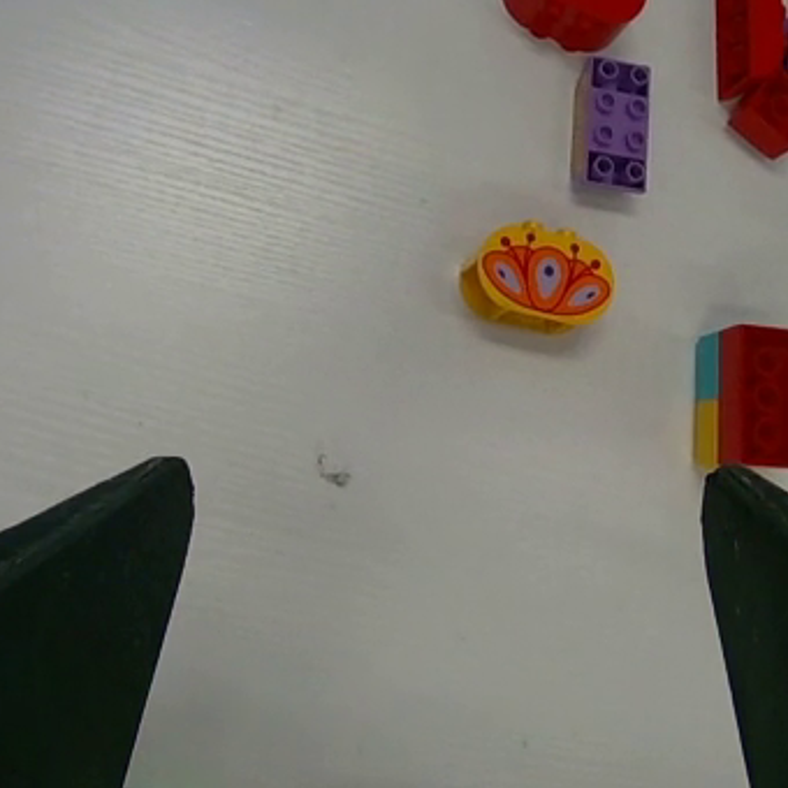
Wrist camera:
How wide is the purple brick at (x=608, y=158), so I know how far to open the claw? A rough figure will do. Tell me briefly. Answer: Close to 3 cm.
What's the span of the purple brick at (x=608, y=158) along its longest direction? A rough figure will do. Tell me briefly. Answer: Roughly 6 cm at its longest.
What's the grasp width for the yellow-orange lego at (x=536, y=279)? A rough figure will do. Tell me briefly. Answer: My estimate is 4 cm.
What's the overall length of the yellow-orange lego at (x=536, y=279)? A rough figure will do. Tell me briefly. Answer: Probably 6 cm.
